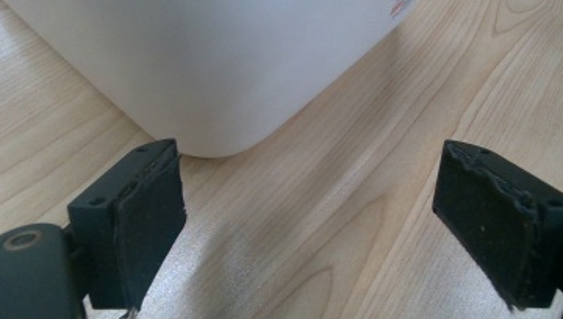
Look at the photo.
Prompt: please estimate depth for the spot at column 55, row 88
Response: 15.9 centimeters or so.

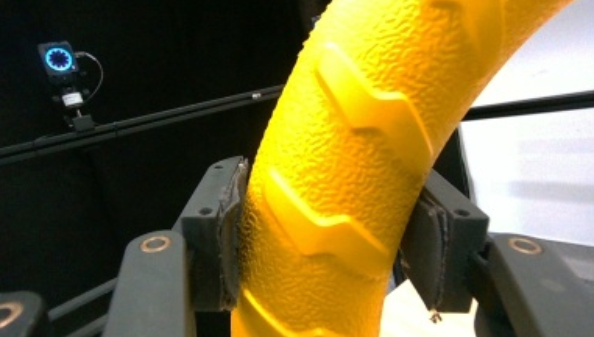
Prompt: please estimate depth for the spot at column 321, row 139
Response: 6.9 centimeters or so.

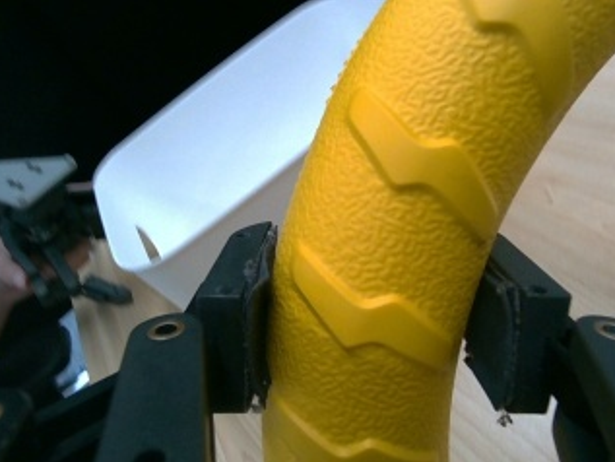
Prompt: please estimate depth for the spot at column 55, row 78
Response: 116.7 centimeters or so.

